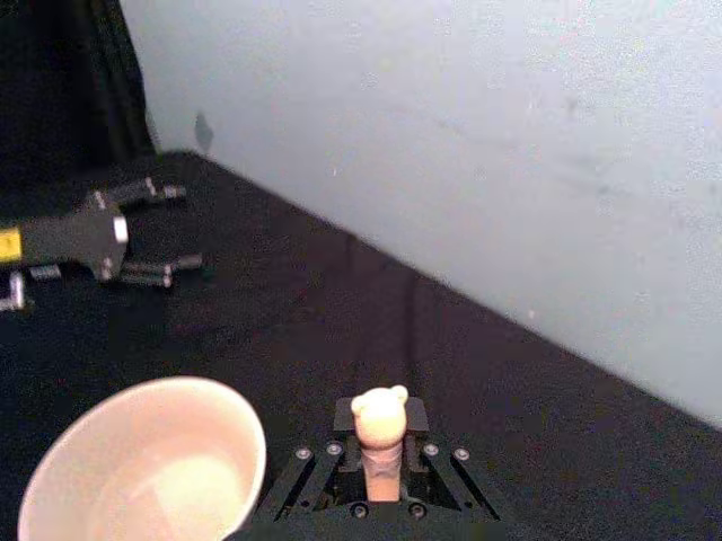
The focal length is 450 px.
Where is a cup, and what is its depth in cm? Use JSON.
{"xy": [243, 433], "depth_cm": 29.2}
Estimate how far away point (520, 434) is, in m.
0.355
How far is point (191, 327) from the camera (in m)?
0.456
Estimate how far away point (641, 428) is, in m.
0.357
